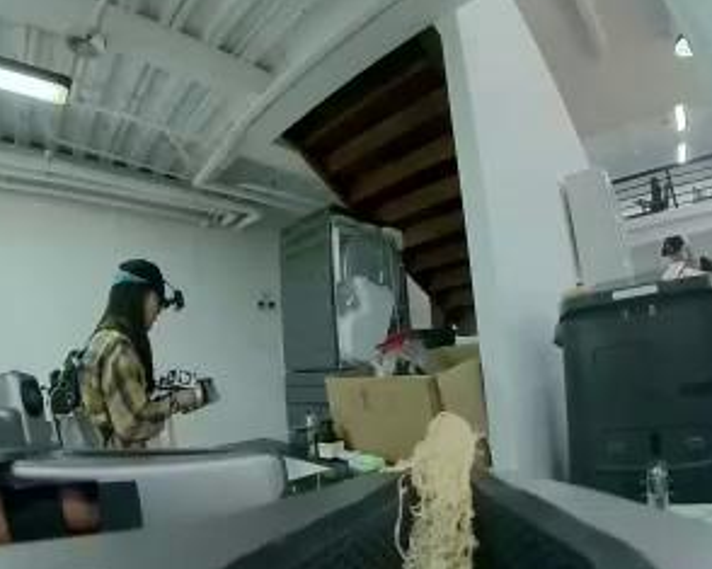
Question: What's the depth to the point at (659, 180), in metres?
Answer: 4.36

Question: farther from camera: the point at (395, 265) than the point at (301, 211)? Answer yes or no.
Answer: No.

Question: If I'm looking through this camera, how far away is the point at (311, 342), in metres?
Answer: 1.93

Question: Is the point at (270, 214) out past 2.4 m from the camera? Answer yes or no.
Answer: Yes.

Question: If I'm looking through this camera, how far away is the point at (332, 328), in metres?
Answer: 1.80

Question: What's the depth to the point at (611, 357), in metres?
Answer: 0.89

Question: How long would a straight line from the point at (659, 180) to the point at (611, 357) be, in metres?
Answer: 5.59

